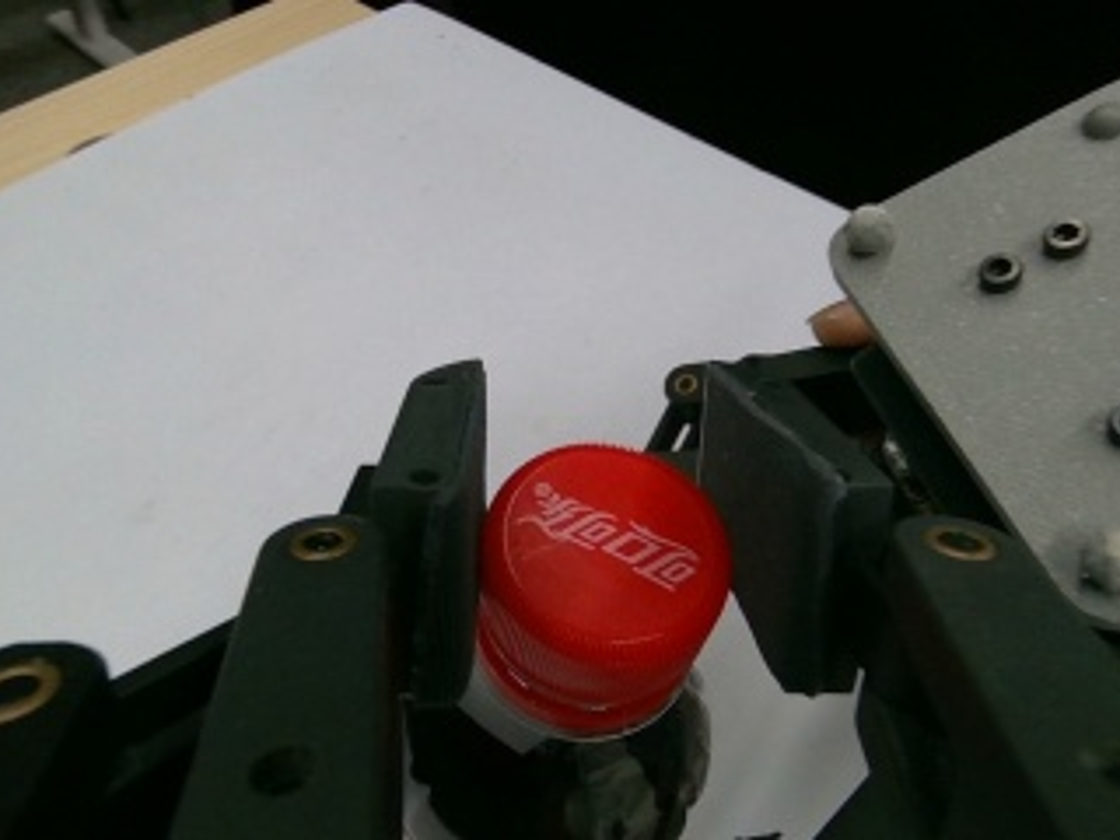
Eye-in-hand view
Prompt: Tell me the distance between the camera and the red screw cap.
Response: 9.9 cm

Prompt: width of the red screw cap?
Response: 3.2 cm

